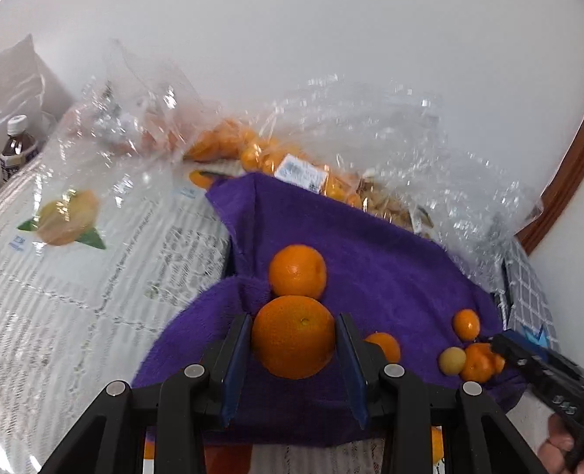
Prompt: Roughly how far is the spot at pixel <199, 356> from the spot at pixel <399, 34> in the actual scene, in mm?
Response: About 463 millimeters, straight-line.

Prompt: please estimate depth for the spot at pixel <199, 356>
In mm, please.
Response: About 107 millimeters.

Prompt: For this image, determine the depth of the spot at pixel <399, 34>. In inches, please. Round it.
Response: That's 12 inches.

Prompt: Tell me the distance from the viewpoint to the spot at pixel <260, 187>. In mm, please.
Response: Looks like 250 millimeters.

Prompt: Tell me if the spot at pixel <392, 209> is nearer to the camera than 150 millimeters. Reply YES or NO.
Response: NO

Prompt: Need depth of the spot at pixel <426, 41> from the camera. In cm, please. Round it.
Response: Roughly 30 centimeters from the viewpoint.

